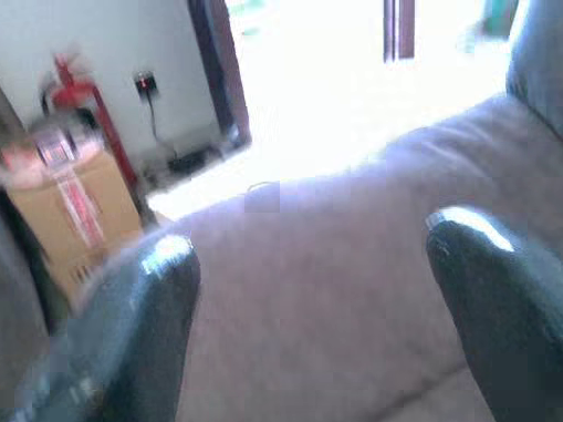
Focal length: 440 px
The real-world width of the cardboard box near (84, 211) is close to 22 cm.
